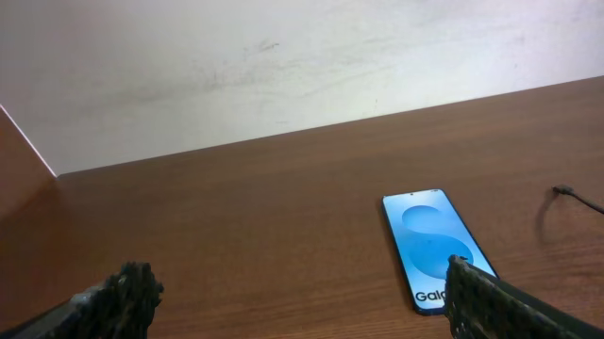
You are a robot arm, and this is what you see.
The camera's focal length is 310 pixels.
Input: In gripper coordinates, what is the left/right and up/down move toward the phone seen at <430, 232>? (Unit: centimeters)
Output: Go 13.5 centimeters right and 12.7 centimeters down.
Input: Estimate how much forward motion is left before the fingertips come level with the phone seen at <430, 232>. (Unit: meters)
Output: 0.189 meters or so.
